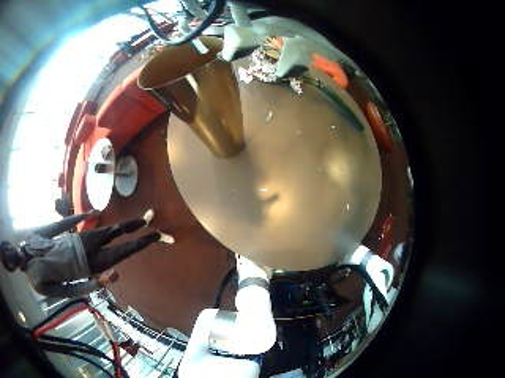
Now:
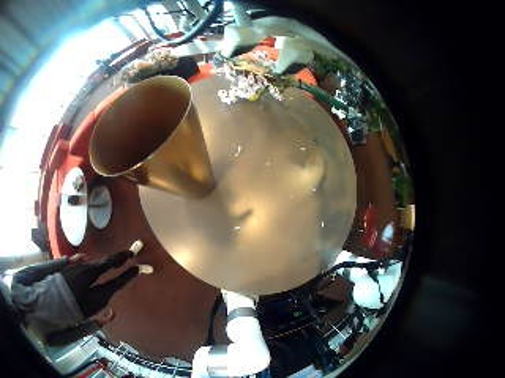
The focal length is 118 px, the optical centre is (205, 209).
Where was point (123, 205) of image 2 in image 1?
[149, 176]
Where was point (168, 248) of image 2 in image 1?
[191, 204]
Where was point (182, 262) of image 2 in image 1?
[204, 220]
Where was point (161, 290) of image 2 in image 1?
[175, 261]
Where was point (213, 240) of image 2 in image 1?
[238, 202]
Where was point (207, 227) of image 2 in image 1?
[233, 189]
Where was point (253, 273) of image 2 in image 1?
[272, 244]
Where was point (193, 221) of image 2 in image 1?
[220, 181]
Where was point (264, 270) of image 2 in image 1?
[283, 243]
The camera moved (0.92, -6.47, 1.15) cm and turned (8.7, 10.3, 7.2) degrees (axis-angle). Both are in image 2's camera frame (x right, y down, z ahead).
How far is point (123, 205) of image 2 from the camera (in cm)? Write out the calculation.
In image 1: (149, 176)
Lens distortion: too large to triangulate
Depth by eye ≈ 127.1 cm
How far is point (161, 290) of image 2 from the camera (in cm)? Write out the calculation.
In image 1: (175, 261)
Lens distortion: too large to triangulate
Depth by eye ≈ 117.7 cm
